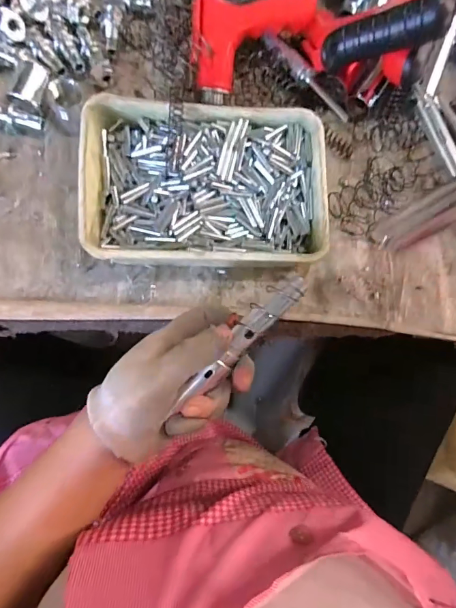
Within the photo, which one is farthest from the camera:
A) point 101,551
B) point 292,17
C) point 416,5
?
point 292,17

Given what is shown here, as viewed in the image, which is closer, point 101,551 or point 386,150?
point 101,551

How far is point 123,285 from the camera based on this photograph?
35.0cm

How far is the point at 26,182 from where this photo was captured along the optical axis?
36.8cm

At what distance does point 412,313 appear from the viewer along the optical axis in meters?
0.358

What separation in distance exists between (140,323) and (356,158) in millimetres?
266

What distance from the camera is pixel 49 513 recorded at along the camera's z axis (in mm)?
268

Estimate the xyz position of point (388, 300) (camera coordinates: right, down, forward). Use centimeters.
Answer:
(15.5, -0.1, 35.8)

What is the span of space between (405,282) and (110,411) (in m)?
0.283

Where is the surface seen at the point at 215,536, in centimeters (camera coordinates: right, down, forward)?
(-0.7, 15.4, 24.8)

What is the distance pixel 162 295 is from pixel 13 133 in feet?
0.634

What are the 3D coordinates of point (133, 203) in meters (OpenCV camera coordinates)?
(-0.075, -0.080, 0.339)

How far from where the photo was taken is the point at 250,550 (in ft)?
0.778

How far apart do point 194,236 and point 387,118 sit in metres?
0.236

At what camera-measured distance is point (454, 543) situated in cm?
71.2

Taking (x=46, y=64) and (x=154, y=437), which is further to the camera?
(x=46, y=64)

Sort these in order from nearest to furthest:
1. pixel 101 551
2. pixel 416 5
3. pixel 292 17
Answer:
pixel 101 551, pixel 416 5, pixel 292 17

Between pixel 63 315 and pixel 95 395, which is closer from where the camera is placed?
pixel 95 395

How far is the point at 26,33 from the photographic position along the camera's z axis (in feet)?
1.237

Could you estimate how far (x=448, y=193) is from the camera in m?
0.245

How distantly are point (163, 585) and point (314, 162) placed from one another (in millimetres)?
333

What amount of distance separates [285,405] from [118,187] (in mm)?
652

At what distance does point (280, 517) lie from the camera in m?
0.264
